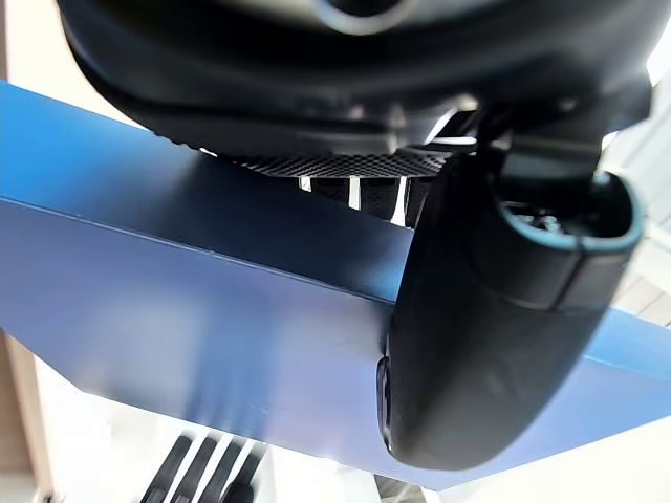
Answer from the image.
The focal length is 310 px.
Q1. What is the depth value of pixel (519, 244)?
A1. 4.3 centimeters

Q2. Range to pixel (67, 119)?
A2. 8.3 centimeters

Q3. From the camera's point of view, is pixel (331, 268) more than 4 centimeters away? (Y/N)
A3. Y

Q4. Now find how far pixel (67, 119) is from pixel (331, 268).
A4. 8.2 centimeters

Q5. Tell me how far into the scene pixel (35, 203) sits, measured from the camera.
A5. 7.0 centimeters

